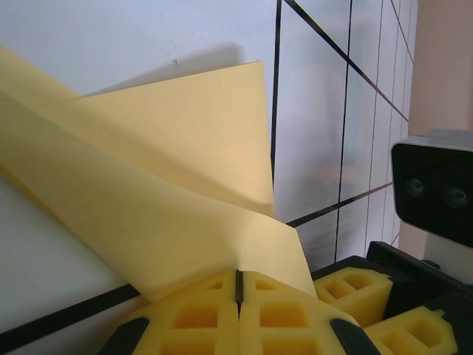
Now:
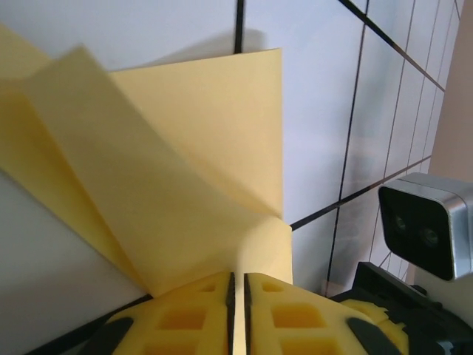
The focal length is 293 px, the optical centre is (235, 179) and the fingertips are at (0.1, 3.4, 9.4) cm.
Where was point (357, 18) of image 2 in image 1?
[341, 57]
